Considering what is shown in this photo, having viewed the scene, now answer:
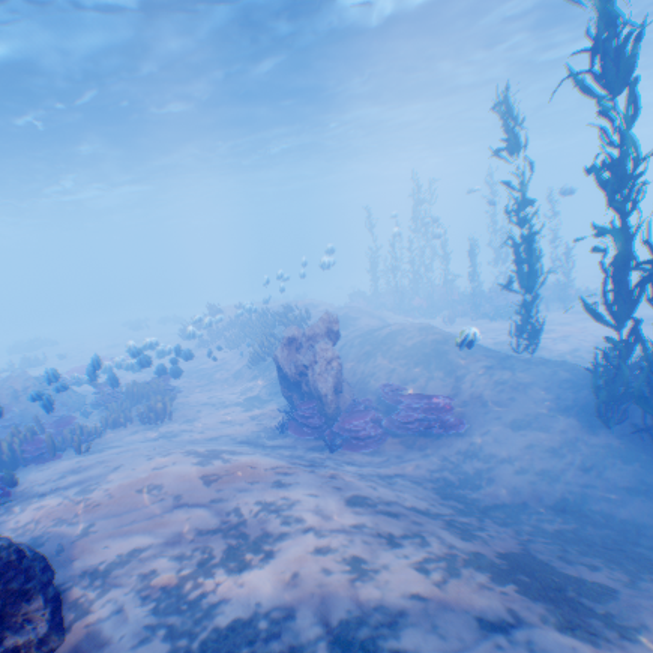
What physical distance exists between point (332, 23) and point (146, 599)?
20.9m

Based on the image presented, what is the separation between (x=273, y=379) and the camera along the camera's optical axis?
17.4 m

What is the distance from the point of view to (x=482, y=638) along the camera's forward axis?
3.77m

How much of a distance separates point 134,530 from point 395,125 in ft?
126

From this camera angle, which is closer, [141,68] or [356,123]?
[141,68]

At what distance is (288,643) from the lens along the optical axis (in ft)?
11.9

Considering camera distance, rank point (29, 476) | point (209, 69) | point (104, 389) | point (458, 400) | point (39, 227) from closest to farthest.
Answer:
1. point (29, 476)
2. point (458, 400)
3. point (104, 389)
4. point (209, 69)
5. point (39, 227)

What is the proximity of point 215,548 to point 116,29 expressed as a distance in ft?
58.9

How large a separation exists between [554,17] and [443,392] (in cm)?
1989

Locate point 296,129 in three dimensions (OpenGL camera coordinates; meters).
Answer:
(-2.32, 13.15, -34.53)

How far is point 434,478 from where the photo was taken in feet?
30.4

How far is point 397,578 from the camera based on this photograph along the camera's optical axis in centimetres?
439

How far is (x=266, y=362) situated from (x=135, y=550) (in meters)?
13.9

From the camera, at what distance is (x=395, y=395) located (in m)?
12.6

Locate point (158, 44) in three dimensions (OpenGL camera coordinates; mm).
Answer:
(-6283, 10216, -18262)

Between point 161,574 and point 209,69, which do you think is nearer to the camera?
point 161,574

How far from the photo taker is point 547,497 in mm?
8197

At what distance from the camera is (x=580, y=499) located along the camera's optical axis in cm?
804

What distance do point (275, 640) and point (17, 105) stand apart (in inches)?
984

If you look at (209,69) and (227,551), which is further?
(209,69)

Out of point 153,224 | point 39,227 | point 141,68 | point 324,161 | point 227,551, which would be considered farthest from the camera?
point 153,224

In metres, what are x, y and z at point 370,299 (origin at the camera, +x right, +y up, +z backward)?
(2.75, 1.63, -33.86)

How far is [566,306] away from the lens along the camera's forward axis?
25.0 metres
